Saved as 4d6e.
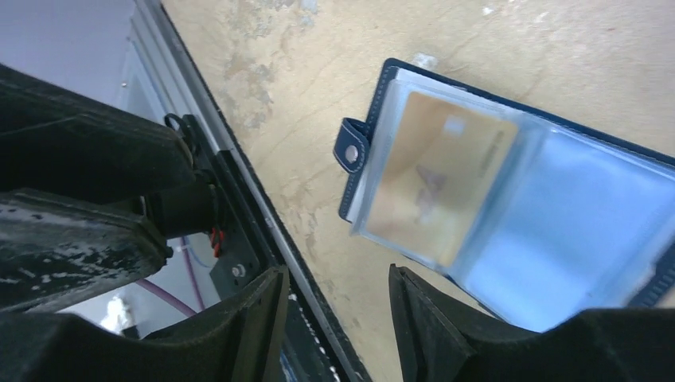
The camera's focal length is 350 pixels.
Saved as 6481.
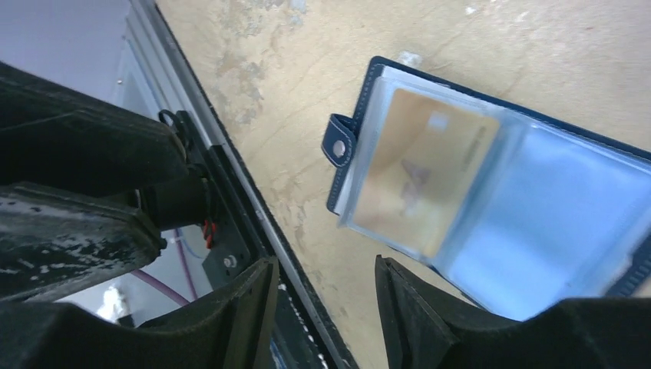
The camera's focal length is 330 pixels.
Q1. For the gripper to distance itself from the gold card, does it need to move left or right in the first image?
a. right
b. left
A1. b. left

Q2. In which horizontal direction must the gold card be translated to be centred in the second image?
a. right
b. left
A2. b. left

